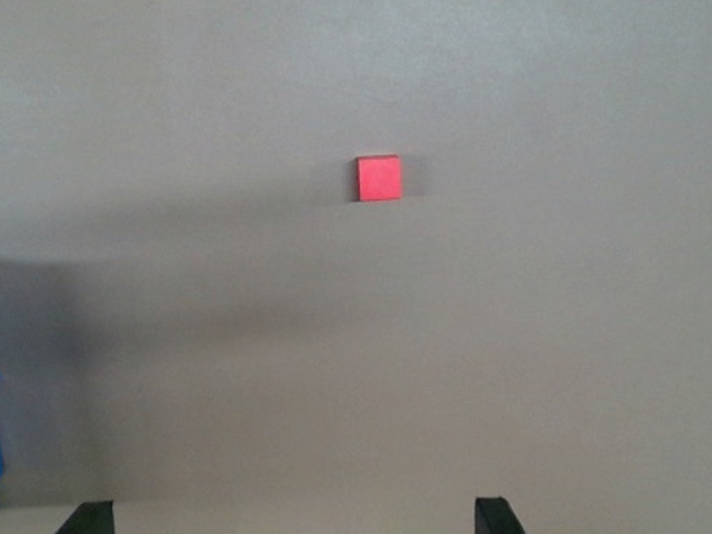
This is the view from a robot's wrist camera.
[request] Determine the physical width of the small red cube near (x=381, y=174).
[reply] Something like 3.6 cm.
